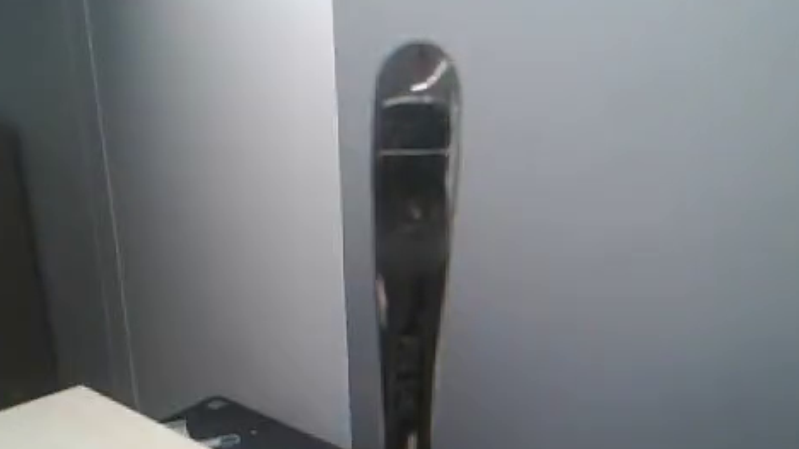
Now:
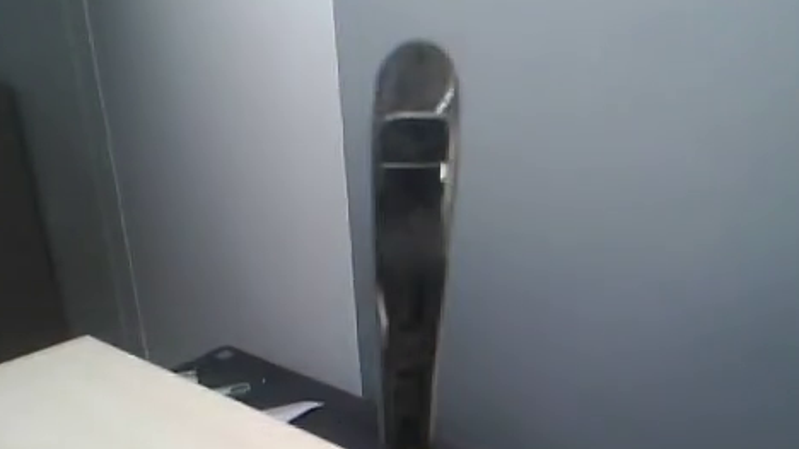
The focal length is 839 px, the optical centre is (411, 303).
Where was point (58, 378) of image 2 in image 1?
[50, 427]
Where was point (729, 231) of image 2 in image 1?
[712, 303]
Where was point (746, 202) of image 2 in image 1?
[729, 276]
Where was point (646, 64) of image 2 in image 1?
[633, 141]
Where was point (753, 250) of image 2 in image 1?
[735, 322]
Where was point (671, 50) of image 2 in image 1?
[657, 129]
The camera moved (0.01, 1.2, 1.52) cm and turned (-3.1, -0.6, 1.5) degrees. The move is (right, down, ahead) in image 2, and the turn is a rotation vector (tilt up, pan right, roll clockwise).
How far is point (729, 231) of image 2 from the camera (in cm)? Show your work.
Match in image 1: (712, 303)
Lens distortion: small
Corrected for the turn = (712, 303) rotated by (3.1, 0.6, -1.5) degrees = (722, 249)
Shift in y = 249 - 231 = 18 px
Pixels from centre = 249 - 303 = -54 px
Depth = (focal length * move down - pixels from centre * move ahead) / shift = (839 * 1.2 - (-54) * 1.52) / 18 = (1006.8 - (-82.08)) / 18 = 1088.88 / 18 = 60.5 cm
